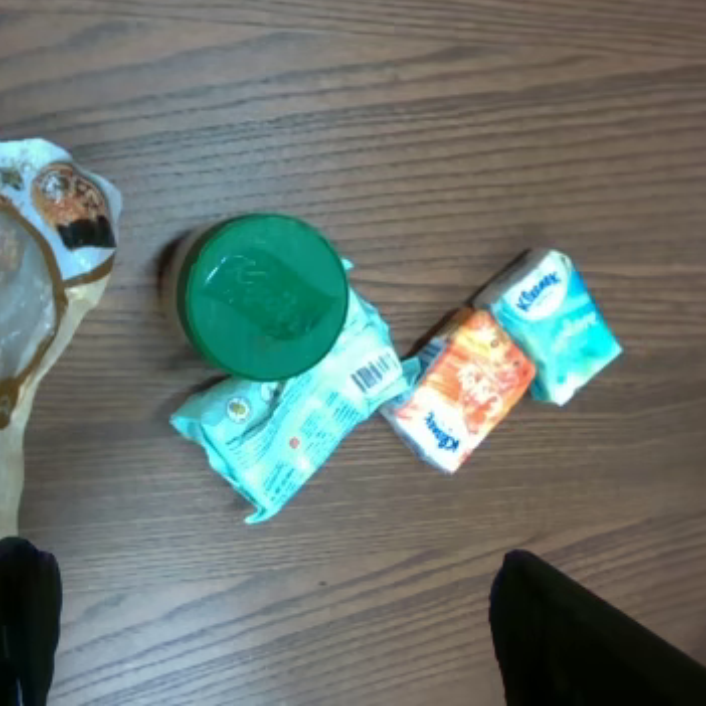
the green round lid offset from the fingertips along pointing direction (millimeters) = 163
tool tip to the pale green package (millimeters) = 213
